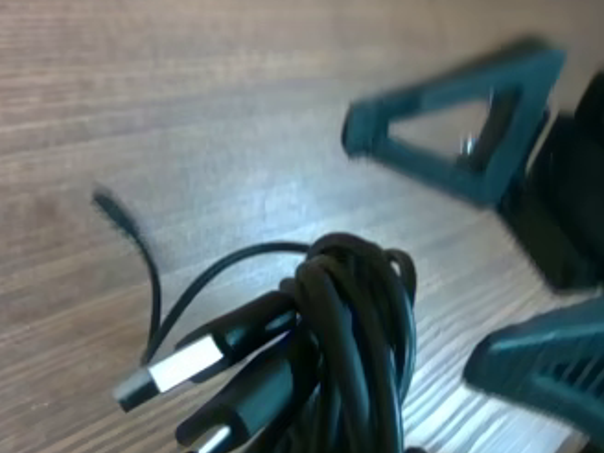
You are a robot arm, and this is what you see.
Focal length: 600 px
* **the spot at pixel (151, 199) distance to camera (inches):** 11.1
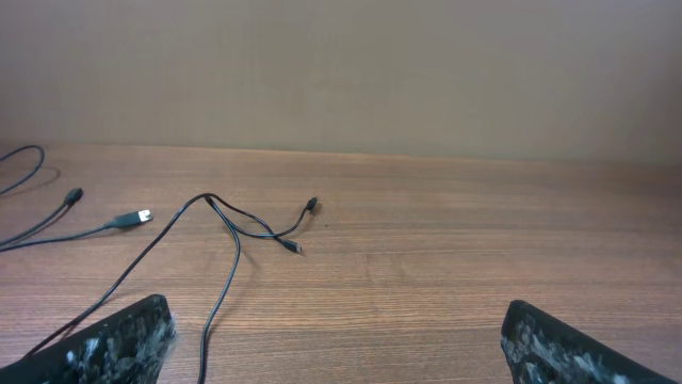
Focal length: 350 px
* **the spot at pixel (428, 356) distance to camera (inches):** 11.1
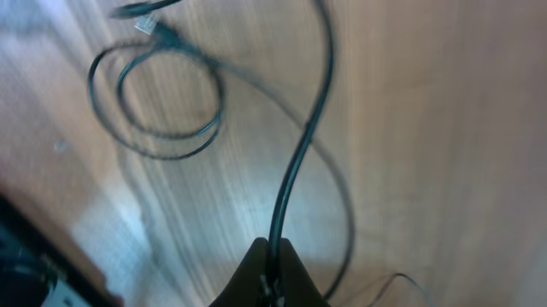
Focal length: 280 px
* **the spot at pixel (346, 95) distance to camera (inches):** 11.1
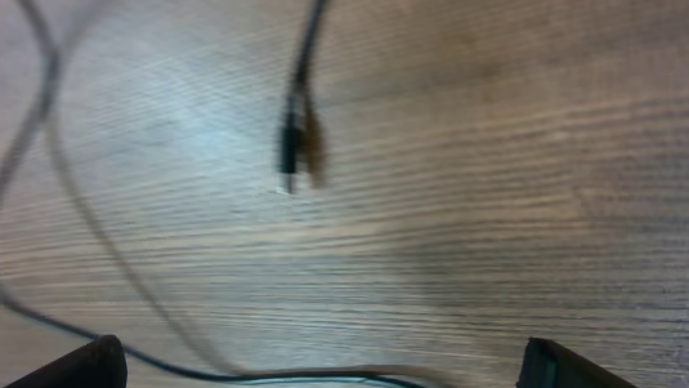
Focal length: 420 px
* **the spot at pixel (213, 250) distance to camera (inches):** 6.8
